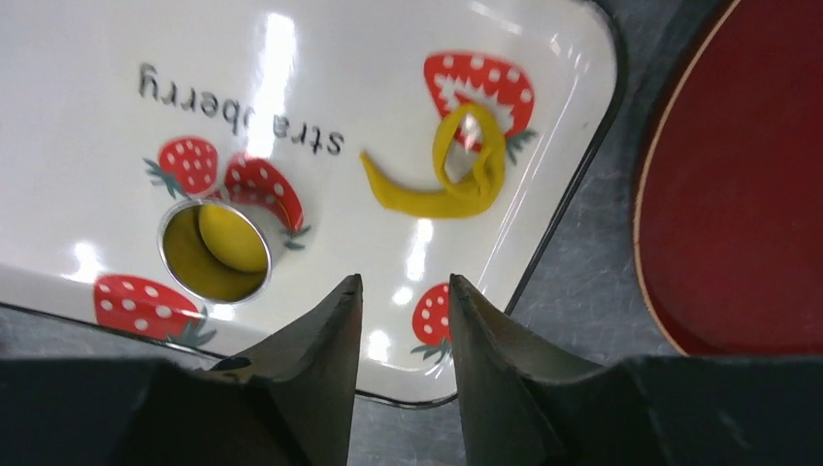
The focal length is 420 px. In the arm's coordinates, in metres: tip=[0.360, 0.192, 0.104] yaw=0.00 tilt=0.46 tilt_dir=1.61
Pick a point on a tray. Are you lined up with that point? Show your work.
Tray: pixel (312, 78)
Where the gripper would land: (410, 198)
Offset right in the picture ≈ -0.049 m
Offset up in the picture ≈ 0.062 m
Picture right, in the arm's axes = (cos(yaw), sin(yaw)) = (cos(0.00), sin(0.00)) = (1.000, 0.000)
Picture up, in the arm's axes = (-sin(yaw), cos(yaw)) = (0.000, 1.000)
Move = offset right × picture right + offset up × picture up = -0.049 × (1.000, 0.000) + 0.062 × (0.000, 1.000) = (-0.049, 0.062) m
Goal = tip + move = (0.360, 0.192) + (-0.049, 0.062) = (0.311, 0.254) m
Length of the move = √((-0.049)² + 0.062²) = 0.079 m
Lined up (within 0.02 m)? 0.079 ≥ 0.02, so no
